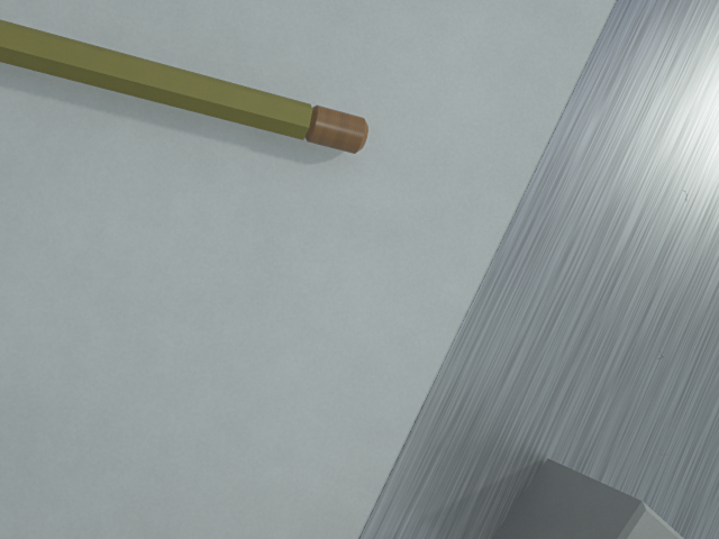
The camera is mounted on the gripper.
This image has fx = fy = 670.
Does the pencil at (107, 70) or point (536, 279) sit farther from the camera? point (536, 279)
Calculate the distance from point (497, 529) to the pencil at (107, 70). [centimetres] 11.6 cm
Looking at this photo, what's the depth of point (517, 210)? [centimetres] 14.3 cm
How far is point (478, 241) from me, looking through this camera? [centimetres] 14.0 cm
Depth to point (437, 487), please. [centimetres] 13.6 cm
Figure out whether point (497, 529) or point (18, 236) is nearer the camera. point (18, 236)
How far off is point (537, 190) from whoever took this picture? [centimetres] 14.4 cm
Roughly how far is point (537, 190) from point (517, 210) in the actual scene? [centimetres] 0.6 cm
